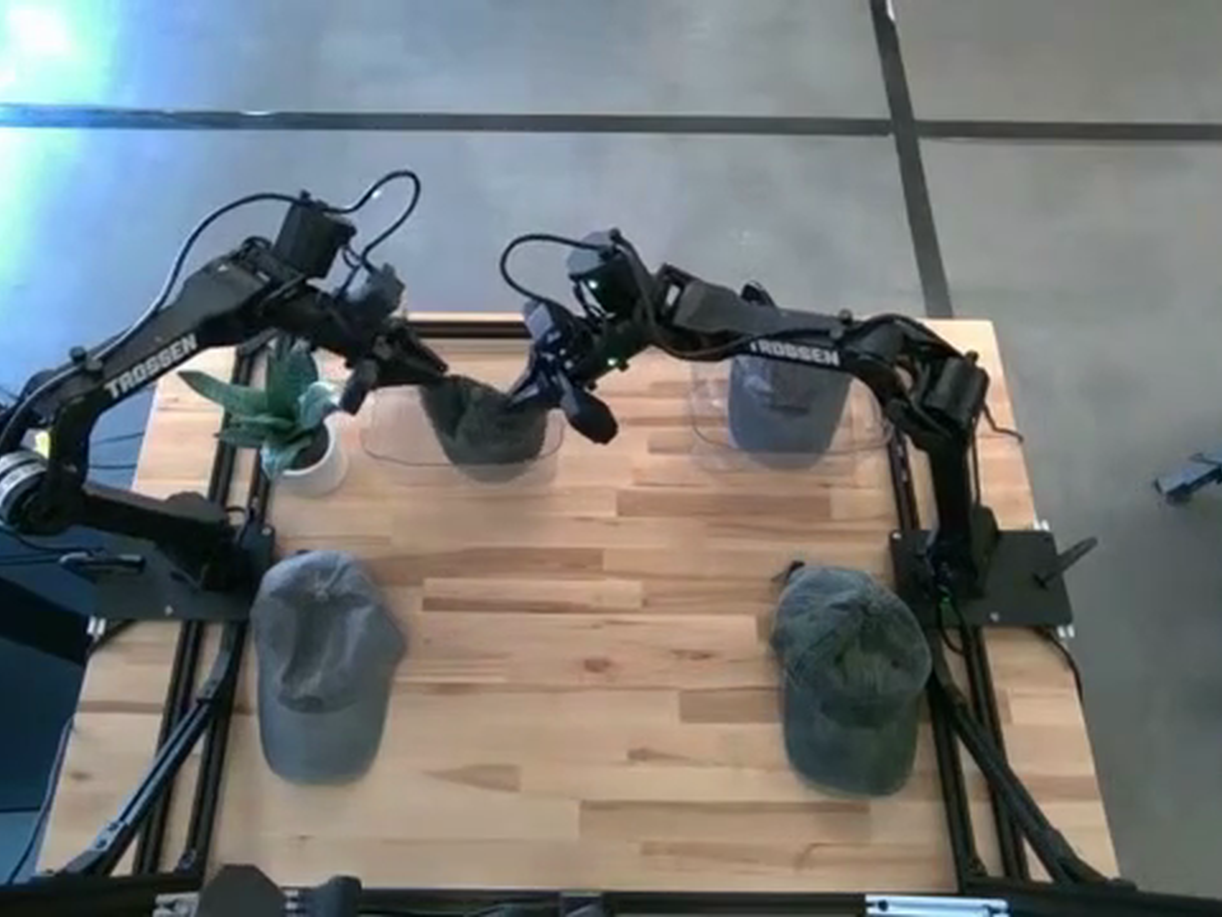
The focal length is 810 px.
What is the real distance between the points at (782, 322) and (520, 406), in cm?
29.9
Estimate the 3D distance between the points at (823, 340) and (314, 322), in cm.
50.5
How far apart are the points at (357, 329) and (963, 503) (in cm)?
65.1
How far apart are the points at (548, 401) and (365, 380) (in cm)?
20.6
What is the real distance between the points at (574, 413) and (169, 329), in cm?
38.4
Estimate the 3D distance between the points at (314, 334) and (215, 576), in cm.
32.7
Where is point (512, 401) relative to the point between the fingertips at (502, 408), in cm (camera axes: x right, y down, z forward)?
1.2, -0.8, -1.4
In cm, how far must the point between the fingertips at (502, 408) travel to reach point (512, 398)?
2.1
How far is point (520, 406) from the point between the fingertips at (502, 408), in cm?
2.3
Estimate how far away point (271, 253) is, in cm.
80.9
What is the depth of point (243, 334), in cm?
77.5
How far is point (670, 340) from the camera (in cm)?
81.4
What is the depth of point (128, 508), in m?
0.794
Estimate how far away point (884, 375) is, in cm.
72.2
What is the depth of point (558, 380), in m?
0.883
